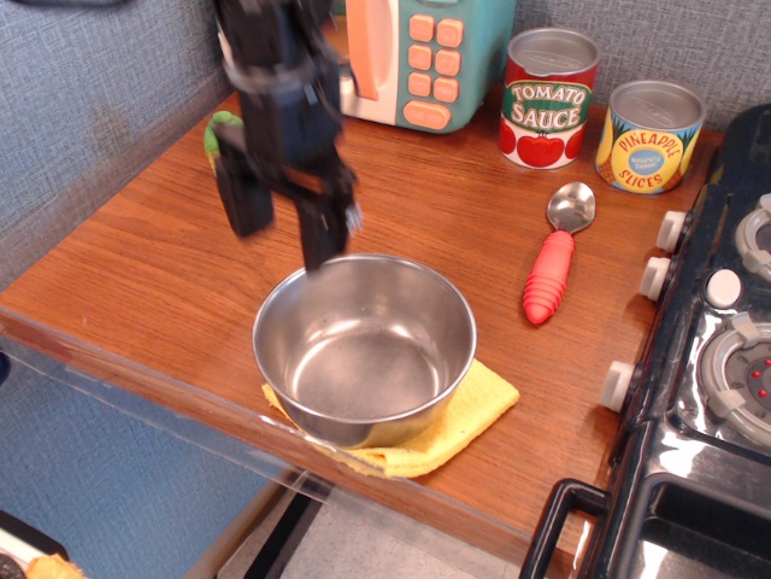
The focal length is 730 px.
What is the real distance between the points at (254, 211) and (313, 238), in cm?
6.6
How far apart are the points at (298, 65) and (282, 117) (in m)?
0.025
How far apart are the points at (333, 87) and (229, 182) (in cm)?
7.7
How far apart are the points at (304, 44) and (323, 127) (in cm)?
4.7
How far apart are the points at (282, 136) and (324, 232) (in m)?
0.050
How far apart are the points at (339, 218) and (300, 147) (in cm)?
4.1
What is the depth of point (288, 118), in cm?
34.9
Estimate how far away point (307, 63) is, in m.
0.339
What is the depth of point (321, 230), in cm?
36.3
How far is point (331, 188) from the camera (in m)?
0.361
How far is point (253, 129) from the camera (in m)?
0.359
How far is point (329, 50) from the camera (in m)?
0.360
